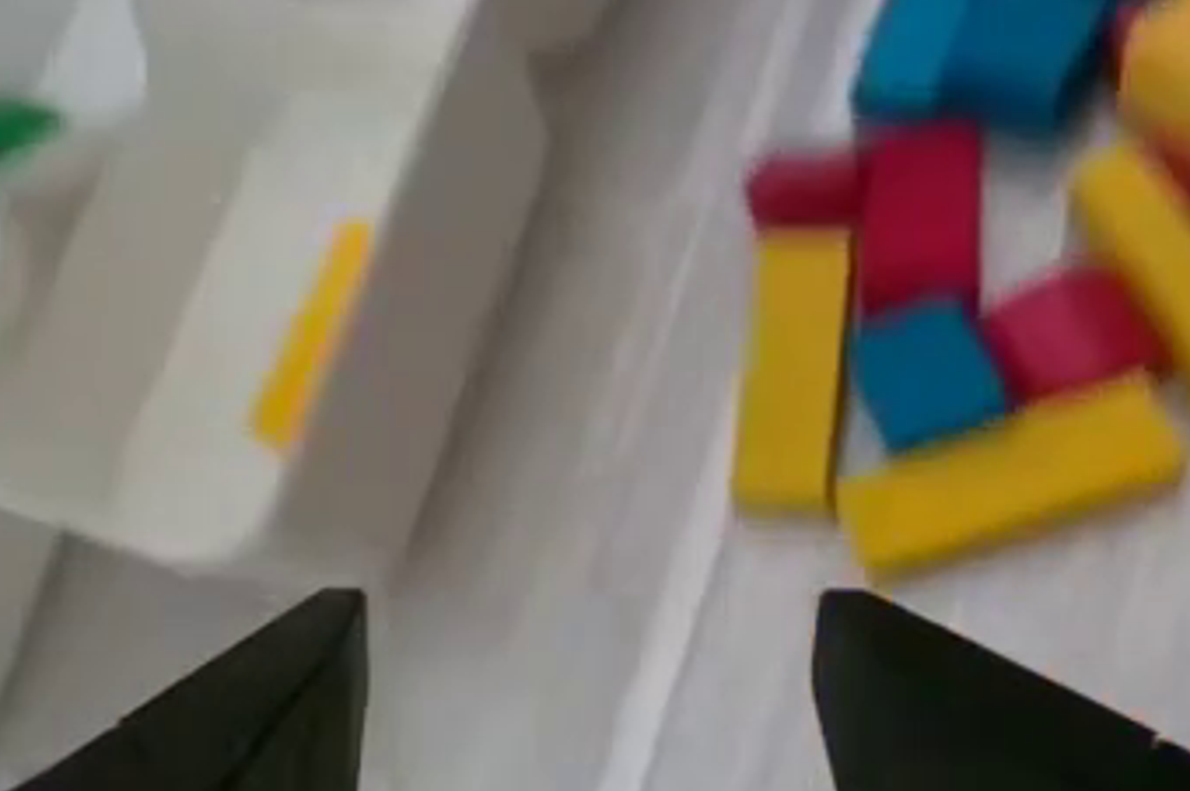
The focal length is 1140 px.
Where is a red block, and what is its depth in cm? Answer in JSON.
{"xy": [1069, 334], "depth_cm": 27.7}
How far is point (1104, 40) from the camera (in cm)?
29.6
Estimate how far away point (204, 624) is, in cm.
37.8
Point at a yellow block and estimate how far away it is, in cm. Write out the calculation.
Location: (1086, 453)
Endpoints: (994, 429), (1029, 531)
Span in pixels = sqrt((1029 - 994)^2 + (531 - 429)^2) = 108 px
Real span ≈ 2.6 cm
Depth = focal length * real span / span in pixels = 1140 * 2.6 / 108 = 27.4 cm
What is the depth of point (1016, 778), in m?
0.070
